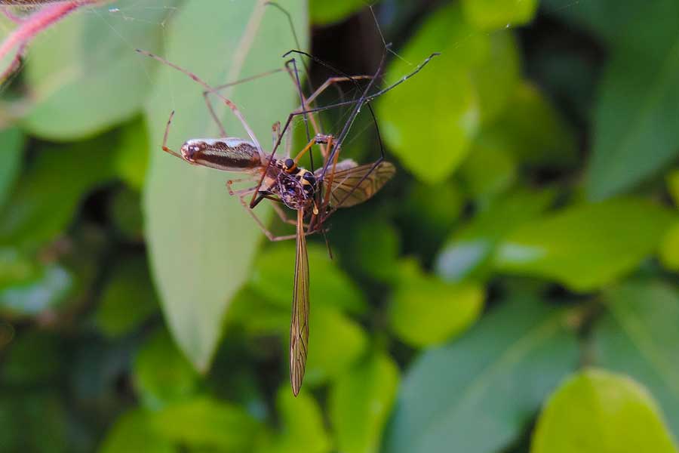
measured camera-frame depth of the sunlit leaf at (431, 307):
0.15 m
